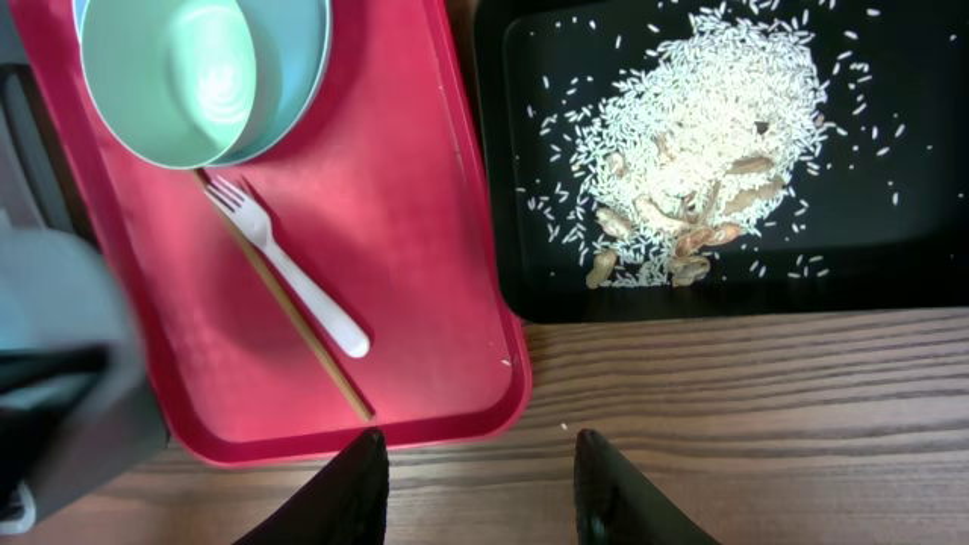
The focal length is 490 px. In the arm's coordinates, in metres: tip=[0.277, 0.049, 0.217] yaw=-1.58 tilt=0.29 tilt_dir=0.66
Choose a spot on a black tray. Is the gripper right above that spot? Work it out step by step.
Black tray: pixel (894, 249)
Spot straight below the gripper: (546, 258)
Error right in the image ≈ 0.190 m
Error up in the image ≈ 0.014 m
Image right, in the arm's axes = (cos(yaw), sin(yaw)) = (cos(-1.58), sin(-1.58)) = (-0.009, -1.000)
Image up, in the arm's axes = (-sin(yaw), cos(yaw)) = (1.000, -0.009)
Move = error right × image right + error up × image up = 0.190 × (-0.009, -1.000) + 0.014 × (1.000, -0.009) = (0.012, -0.190) m
Target = tip + move = (0.277, 0.049) + (0.012, -0.190) = (0.289, -0.141) m
Length of the move = √(0.012² + (-0.190)²) = 0.190 m
Lined up (within 0.02 m)? 0.190 ≥ 0.02, so no
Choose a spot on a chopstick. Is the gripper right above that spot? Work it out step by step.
Chopstick: pixel (311, 339)
Spot straight below the gripper: (546, 258)
Error right in the image ≈ -0.167 m
Error up in the image ≈ -0.067 m
Image right, in the arm's axes = (cos(yaw), sin(yaw)) = (cos(-1.58), sin(-1.58)) = (-0.009, -1.000)
Image up, in the arm's axes = (-sin(yaw), cos(yaw)) = (1.000, -0.009)
Move = error right × image right + error up × image up = -0.167 × (-0.009, -1.000) + (-0.067) × (1.000, -0.009) = (-0.065, 0.168) m
Target = tip + move = (0.277, 0.049) + (-0.065, 0.168) = (0.212, 0.217) m
Length of the move = √((-0.065)² + 0.168²) = 0.180 m
Lined up (within 0.02 m)? 0.180 ≥ 0.02, so no
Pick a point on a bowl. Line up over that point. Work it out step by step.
Bowl: pixel (167, 47)
Spot straight below the gripper: (546, 258)
Error right in the image ≈ -0.260 m
Error up in the image ≈ 0.136 m
Image right, in the arm's axes = (cos(yaw), sin(yaw)) = (cos(-1.58), sin(-1.58)) = (-0.009, -1.000)
Image up, in the arm's axes = (-sin(yaw), cos(yaw)) = (1.000, -0.009)
Move = error right × image right + error up × image up = -0.260 × (-0.009, -1.000) + 0.136 × (1.000, -0.009) = (0.138, 0.259) m
Target = tip + move = (0.277, 0.049) + (0.138, 0.259) = (0.415, 0.308) m
Length of the move = √(0.138² + 0.259²) = 0.293 m
Lined up before moving (within 0.02 m)? 0.293 ≥ 0.02, so no
